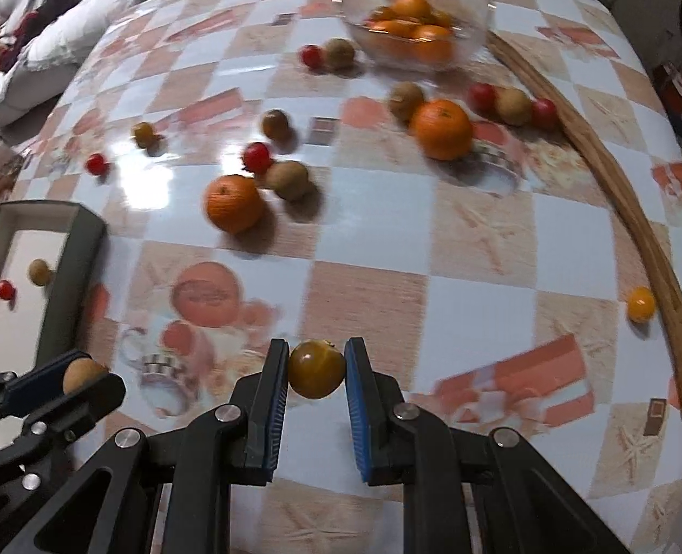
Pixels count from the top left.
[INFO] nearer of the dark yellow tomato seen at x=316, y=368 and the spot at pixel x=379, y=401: The spot at pixel x=379, y=401.
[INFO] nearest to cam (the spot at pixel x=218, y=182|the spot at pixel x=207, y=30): The spot at pixel x=218, y=182.
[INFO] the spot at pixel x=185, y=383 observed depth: 0.182 m.
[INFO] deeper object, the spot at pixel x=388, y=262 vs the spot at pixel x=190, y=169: The spot at pixel x=190, y=169.
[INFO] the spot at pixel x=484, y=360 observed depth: 0.164 m.
